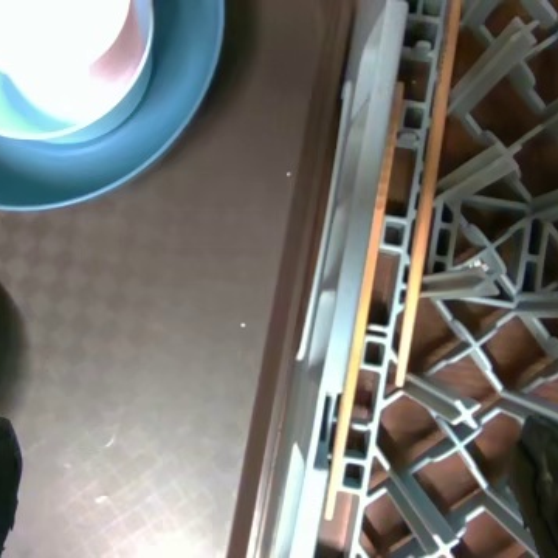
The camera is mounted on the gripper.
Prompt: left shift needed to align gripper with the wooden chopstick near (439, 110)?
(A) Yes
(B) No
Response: B

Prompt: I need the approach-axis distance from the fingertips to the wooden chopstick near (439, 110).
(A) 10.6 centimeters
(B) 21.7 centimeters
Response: B

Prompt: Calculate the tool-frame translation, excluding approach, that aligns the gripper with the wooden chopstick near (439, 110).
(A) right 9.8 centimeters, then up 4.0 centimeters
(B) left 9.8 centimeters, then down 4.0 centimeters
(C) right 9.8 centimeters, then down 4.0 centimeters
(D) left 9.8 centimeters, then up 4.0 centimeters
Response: A

